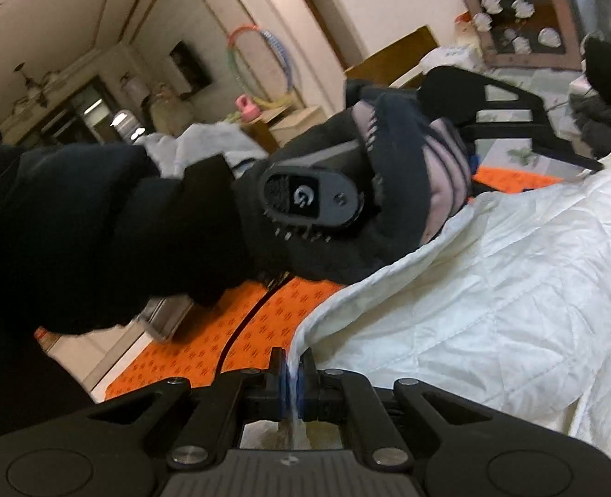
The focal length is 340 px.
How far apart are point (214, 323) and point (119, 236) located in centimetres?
30.5

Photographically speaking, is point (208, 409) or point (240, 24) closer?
point (208, 409)

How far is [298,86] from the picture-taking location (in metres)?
2.905

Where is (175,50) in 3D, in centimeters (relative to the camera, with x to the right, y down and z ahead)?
(-157.0, -250.9, 355.2)

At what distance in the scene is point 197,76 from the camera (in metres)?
3.758

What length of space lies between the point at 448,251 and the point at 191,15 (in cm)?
397.3

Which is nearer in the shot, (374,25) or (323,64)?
(374,25)

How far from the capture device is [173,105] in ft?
14.001

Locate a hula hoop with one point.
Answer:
[262,60]

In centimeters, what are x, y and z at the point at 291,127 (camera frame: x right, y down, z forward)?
(-11.2, -105.0, 285.5)

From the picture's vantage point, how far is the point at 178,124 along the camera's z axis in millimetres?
4355

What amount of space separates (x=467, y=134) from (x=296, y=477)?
23.6 centimetres

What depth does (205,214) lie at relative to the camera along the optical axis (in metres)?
0.217

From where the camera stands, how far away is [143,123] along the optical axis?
14.664 feet

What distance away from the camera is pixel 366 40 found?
3.783ft

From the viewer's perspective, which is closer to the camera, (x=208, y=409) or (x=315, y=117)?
(x=208, y=409)

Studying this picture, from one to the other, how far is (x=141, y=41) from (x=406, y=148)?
17.765ft

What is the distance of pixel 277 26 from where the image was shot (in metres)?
2.477
